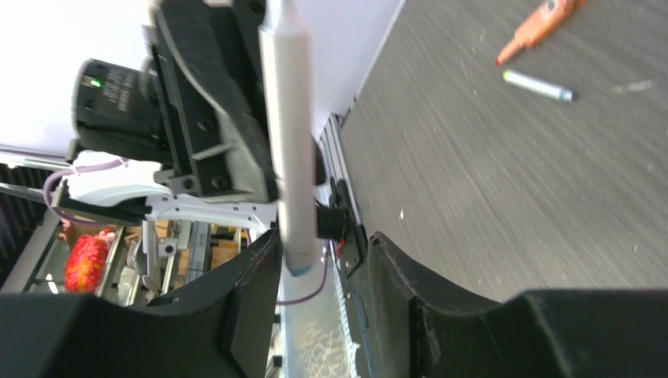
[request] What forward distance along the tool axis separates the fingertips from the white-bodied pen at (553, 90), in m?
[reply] 0.170 metres
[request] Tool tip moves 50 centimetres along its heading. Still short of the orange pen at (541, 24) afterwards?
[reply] no
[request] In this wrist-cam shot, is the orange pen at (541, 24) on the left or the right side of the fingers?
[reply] right
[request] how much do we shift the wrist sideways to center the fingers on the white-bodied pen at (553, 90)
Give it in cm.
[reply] right: 19.5 centimetres
